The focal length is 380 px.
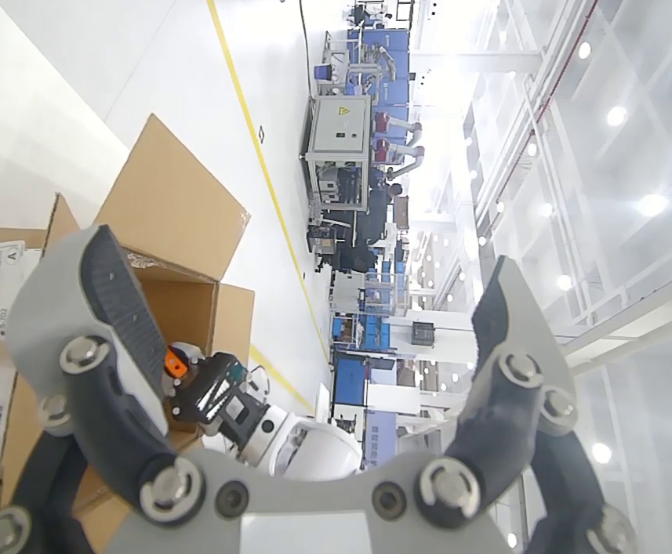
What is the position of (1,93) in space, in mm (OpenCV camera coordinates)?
(-370, -200, 363)

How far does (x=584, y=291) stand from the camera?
550.8cm

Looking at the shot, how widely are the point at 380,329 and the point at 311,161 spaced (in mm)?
4028

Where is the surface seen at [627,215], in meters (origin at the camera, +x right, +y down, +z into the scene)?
(3.733, -0.779, 4.750)

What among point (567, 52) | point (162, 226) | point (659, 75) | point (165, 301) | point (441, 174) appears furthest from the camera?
point (441, 174)

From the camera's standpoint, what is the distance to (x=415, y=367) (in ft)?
26.026

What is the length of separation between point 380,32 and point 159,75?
5561mm

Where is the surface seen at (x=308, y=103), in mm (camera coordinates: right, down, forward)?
(-373, -2387, 4933)

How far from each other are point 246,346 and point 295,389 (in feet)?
15.036

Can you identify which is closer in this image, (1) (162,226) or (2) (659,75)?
(1) (162,226)

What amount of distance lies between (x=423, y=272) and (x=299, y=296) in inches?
136.42

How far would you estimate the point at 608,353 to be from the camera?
5.165 m

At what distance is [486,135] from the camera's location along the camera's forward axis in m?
7.255

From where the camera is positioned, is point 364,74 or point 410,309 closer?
point 364,74

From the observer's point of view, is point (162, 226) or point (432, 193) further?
point (432, 193)

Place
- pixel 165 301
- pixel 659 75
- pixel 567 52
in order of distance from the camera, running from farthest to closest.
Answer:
pixel 567 52
pixel 659 75
pixel 165 301

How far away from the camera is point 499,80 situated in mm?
6987

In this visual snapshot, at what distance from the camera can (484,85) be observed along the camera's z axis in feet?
23.074

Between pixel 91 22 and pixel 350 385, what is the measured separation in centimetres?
708.7

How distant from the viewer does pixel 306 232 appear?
17.547 ft

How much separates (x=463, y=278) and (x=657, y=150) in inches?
154.45

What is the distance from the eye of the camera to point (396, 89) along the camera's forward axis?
19.917ft

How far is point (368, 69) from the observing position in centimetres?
575.0
